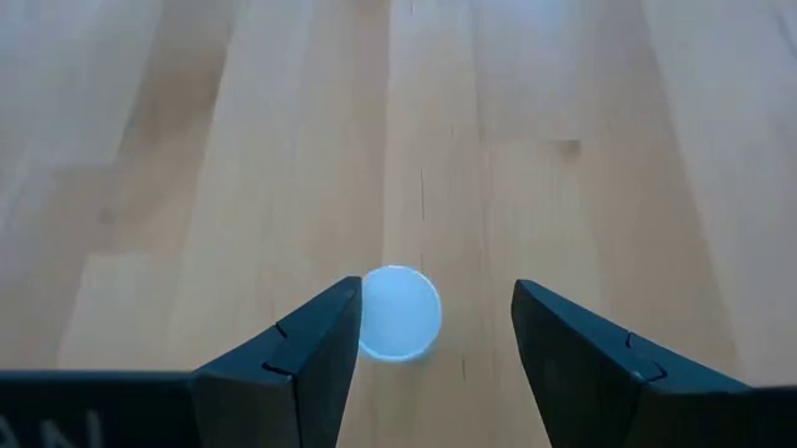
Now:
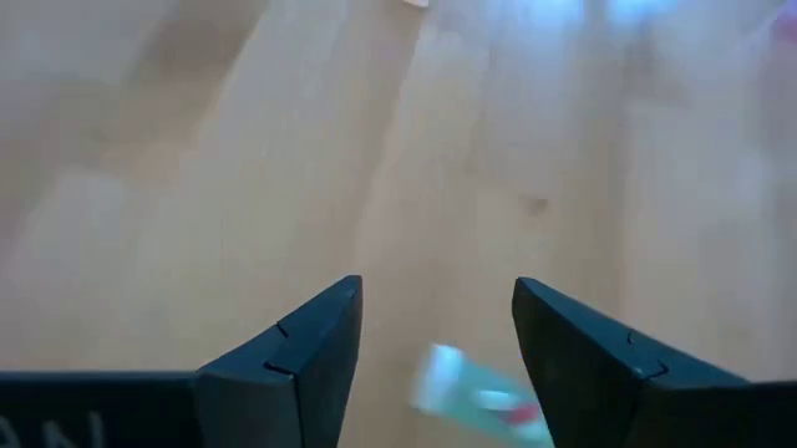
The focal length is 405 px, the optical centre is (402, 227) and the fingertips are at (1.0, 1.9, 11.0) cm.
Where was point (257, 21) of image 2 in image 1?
[229, 45]
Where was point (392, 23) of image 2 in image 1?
[362, 8]
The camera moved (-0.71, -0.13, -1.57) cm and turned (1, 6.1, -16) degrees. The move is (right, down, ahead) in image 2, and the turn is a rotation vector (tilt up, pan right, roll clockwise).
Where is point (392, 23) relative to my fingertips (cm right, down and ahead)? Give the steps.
Same point in image 1: (362, 8)
Lens distortion: small
With the camera's turn undone = (362, 8) rotated by (-1, -6.1, 16) degrees = (380, 7)
Parallax in y = 7 - 23 = -16 px
Pixels from centre = 7 - 227 = -220 px
Depth = (focal length * move down - pixels from centre * move ahead) / parallax = (405 * (-0.13) - (-220) * (-1.57)) / (-16) = (-52.65 - 345.4) / (-16) = -398.05 / (-16) = 24.9 cm
Right of the camera ~ -0.6 cm
Down from the camera ~ -12.7 cm
From the fingertips = (right, down, depth) - fingertips = (-0.6, -12.7, 24.9) - (1.0, 1.9, 11.0) = (-1.6, -14.6, 13.9) cm
Between the fingers? no
